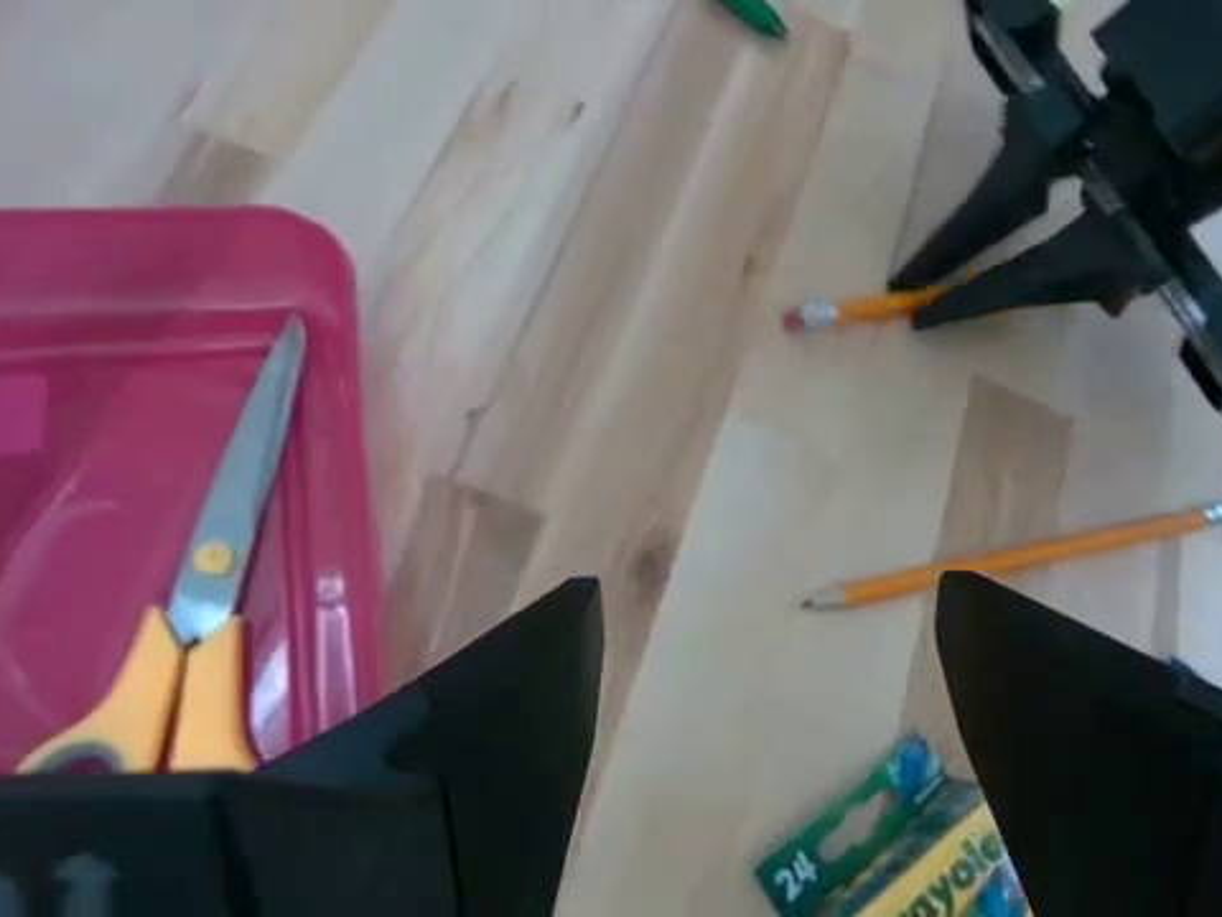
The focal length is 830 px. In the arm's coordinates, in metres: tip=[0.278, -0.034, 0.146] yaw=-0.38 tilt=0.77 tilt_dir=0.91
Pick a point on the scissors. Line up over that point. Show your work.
Scissors: at (164, 724)
Going straight down, the gripper lands at: (594, 716)
Offset right in the picture ≈ -0.114 m
Offset up in the picture ≈ -0.005 m
Picture right, in the arm's axes = (cos(yaw), sin(yaw)) = (cos(-0.38), sin(-0.38)) = (0.929, -0.371)
Picture up, in the arm's axes = (-sin(yaw), cos(yaw)) = (0.371, 0.929)
Move = offset right * picture right + offset up * picture up = -0.114 * (0.929, -0.371) + (-0.005) * (0.371, 0.929) = (-0.108, 0.038) m
Target = tip + move = (0.278, -0.034) + (-0.108, 0.038) = (0.170, 0.004) m
Distance to move = sqrt((-0.108)^2 + 0.038^2) = 0.114 m
Lined up to begin with (within 0.02 m)? 0.114 >= 0.02, so no
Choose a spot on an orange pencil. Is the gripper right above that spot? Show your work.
Orange pencil: at (871, 589)
Going straight down, the gripper lands at: (594, 716)
Offset right in the picture ≈ 0.092 m
Offset up in the picture ≈ 0.043 m
Picture right, in the arm's axes = (cos(yaw), sin(yaw)) = (cos(-0.38), sin(-0.38)) = (0.929, -0.371)
Picture up, in the arm's axes = (-sin(yaw), cos(yaw)) = (0.371, 0.929)
Move = offset right * picture right + offset up * picture up = 0.092 * (0.929, -0.371) + 0.043 * (0.371, 0.929) = (0.101, 0.006) m
Target = tip + move = (0.278, -0.034) + (0.101, 0.006) = (0.379, -0.028) m
Distance to move = sqrt(0.101^2 + 0.006^2) = 0.101 m
Lined up (within 0.02 m)? 0.101 >= 0.02, so no
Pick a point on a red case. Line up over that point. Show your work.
Red case: at (75, 327)
Going straight down, the gripper lands at: (594, 716)
Offset right in the picture ≈ -0.163 m
Offset up in the picture ≈ 0.108 m
Picture right, in the arm's axes = (cos(yaw), sin(yaw)) = (cos(-0.38), sin(-0.38)) = (0.929, -0.371)
Picture up, in the arm's axes = (-sin(yaw), cos(yaw)) = (0.371, 0.929)
Move = offset right * picture right + offset up * picture up = -0.163 * (0.929, -0.371) + 0.108 * (0.371, 0.929) = (-0.111, 0.161) m
Target = tip + move = (0.278, -0.034) + (-0.111, 0.161) = (0.167, 0.127) m
Distance to move = sqrt((-0.111)^2 + 0.161^2) = 0.196 m
Lined up to begin with (within 0.02 m)? 0.196 >= 0.02, so no
